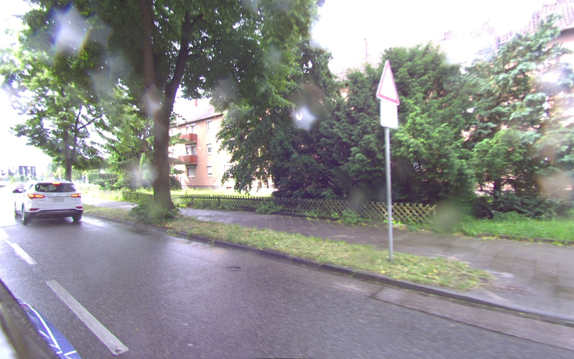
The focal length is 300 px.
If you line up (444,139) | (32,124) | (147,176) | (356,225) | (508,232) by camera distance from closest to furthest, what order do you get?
(508,232) < (444,139) < (356,225) < (32,124) < (147,176)

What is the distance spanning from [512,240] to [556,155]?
4.39 meters

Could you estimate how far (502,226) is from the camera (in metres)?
7.62

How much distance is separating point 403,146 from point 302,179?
4.90m

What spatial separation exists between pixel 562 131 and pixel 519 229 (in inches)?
135

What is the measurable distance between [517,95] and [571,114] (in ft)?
4.95

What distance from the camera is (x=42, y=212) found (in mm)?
10295

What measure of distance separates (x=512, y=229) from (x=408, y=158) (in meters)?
3.33

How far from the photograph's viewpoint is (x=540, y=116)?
356 inches

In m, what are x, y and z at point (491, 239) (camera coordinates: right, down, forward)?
(4.98, 1.42, 7.13)

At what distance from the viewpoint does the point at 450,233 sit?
7.83m

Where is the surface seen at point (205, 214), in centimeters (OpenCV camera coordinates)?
(-337, 153, 1303)

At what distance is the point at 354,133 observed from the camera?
1078 cm

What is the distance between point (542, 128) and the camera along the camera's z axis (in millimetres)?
10415

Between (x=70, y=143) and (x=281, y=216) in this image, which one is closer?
(x=281, y=216)

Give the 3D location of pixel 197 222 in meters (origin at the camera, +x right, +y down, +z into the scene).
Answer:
(-2.88, 1.45, 10.05)

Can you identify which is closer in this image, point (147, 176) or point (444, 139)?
point (444, 139)

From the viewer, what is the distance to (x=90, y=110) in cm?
2267

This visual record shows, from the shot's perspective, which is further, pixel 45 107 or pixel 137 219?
pixel 45 107

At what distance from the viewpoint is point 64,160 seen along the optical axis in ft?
62.6

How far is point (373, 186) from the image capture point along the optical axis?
33.2 ft

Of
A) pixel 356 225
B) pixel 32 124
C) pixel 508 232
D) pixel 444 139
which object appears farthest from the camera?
pixel 32 124

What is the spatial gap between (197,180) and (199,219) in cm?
2874
